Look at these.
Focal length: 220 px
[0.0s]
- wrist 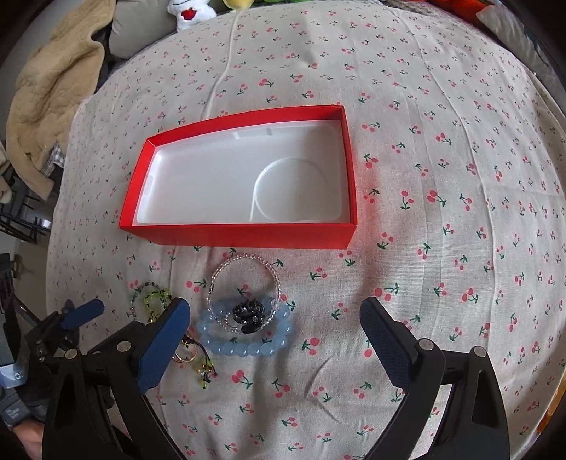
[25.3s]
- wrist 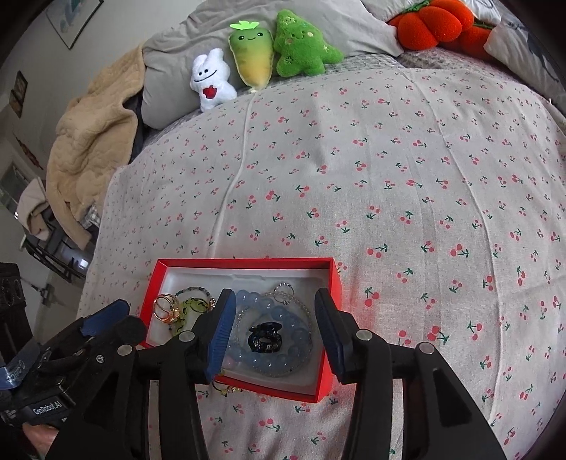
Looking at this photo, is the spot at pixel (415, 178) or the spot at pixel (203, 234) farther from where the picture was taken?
the spot at pixel (203, 234)
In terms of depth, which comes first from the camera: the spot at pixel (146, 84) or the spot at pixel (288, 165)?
the spot at pixel (288, 165)
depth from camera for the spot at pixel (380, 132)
237 millimeters
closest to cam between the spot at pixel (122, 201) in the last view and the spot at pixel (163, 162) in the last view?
the spot at pixel (163, 162) in the last view
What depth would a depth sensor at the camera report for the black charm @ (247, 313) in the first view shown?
150 millimeters
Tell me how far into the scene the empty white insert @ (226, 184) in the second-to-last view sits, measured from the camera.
156 millimeters
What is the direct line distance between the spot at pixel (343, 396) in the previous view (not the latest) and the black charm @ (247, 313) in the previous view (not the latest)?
95 millimeters
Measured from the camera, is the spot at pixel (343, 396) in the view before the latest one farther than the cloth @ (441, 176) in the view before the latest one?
no
